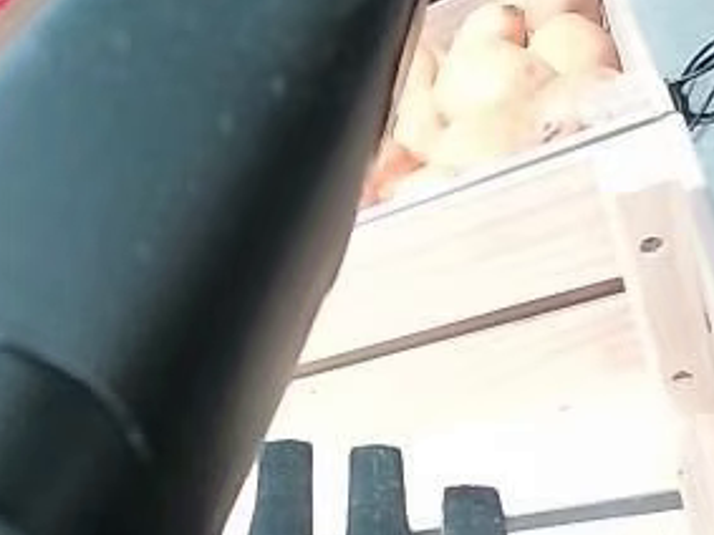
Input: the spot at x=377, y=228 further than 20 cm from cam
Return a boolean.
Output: True
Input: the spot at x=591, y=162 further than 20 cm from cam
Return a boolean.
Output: True
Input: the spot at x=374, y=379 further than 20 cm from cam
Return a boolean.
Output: True
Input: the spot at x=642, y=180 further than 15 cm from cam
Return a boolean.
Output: True
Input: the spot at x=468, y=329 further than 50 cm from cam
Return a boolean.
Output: False
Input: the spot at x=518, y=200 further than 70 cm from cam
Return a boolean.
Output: False
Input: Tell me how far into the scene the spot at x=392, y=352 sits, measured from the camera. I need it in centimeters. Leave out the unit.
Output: 35.9
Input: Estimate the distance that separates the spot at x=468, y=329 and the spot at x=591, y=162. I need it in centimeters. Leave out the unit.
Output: 9.3
